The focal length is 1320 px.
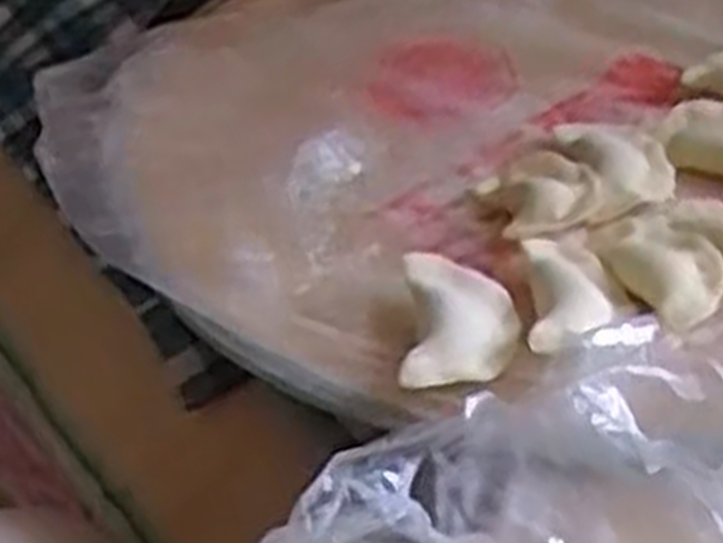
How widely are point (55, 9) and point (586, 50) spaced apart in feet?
1.138

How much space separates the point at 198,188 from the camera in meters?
0.468

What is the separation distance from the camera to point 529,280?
42.8 centimetres

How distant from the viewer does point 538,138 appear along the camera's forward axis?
1.621ft

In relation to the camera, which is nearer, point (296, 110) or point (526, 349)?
point (526, 349)

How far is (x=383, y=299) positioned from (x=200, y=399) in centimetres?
14.0

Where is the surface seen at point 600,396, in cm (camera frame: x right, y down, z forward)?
(6.4, 3.3, 34.8)

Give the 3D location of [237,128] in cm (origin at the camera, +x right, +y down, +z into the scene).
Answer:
(-4.6, -5.3, 49.7)

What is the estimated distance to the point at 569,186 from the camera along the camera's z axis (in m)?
0.447

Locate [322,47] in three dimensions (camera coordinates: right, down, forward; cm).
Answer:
(-1.6, -9.1, 54.2)

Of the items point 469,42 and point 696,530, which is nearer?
point 696,530

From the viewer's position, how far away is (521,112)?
51.3cm

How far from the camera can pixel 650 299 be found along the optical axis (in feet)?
1.373

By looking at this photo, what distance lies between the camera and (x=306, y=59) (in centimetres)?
53.4

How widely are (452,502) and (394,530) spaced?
3.2 cm

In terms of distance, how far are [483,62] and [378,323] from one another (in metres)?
0.158

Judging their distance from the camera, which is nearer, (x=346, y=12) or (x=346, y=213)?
(x=346, y=213)

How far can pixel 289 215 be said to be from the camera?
45.6 centimetres

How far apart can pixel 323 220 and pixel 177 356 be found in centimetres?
12.2

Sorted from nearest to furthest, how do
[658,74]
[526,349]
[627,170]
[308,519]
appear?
1. [308,519]
2. [526,349]
3. [627,170]
4. [658,74]

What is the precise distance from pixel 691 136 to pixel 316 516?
0.759 ft

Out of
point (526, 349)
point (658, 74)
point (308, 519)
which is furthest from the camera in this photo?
point (658, 74)

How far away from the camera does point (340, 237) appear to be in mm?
455
